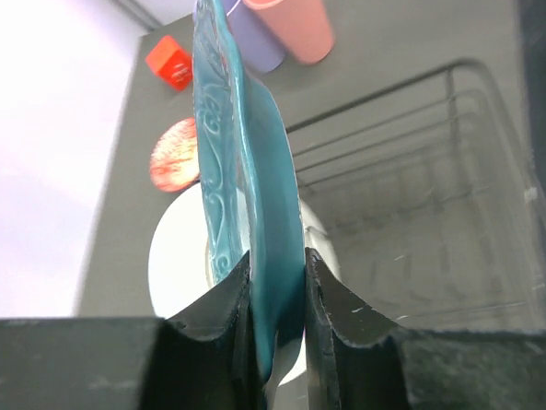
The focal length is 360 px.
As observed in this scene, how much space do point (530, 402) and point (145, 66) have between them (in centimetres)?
85.7

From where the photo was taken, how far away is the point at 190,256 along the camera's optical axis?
29.2cm

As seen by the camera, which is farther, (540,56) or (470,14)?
(470,14)

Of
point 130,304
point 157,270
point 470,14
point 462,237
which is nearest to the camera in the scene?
point 157,270

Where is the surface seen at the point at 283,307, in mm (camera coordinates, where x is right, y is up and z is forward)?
(3, -32, 111)

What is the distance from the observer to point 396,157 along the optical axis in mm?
416

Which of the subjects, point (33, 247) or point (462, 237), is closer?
point (462, 237)

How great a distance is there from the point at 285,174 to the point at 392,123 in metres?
0.35

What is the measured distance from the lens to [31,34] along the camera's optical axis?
0.63 m

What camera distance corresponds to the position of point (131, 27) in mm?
804

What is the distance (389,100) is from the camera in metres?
0.44

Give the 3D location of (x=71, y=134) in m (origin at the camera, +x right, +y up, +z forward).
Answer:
(-0.378, 0.133, 0.679)

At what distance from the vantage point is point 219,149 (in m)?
0.16

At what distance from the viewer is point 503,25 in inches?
15.54

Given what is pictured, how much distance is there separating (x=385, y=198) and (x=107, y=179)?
56.2 centimetres

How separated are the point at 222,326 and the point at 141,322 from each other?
0.04 m

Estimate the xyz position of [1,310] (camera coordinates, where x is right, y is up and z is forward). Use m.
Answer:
(-0.428, -0.167, 0.566)

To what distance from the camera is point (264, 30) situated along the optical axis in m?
0.50

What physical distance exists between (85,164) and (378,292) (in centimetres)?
59.7

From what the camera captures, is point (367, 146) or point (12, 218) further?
point (12, 218)

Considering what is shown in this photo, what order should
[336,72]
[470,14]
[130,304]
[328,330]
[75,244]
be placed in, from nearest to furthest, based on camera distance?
[328,330]
[470,14]
[336,72]
[130,304]
[75,244]

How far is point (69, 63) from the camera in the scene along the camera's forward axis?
68.5 cm

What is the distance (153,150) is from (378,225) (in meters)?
0.45
